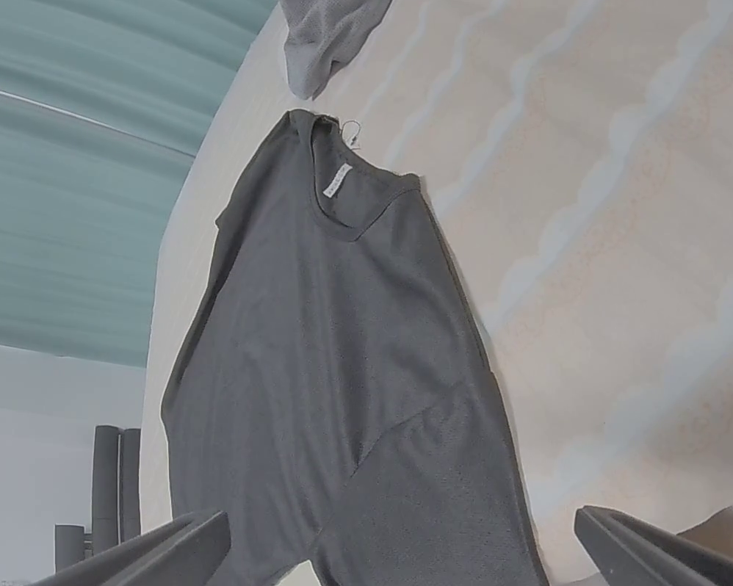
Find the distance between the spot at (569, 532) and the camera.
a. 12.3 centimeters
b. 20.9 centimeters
a.
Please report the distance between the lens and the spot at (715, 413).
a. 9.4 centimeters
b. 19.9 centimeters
a.
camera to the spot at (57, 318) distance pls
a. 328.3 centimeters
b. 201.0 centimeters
b.
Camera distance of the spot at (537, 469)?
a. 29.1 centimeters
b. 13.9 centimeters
b.
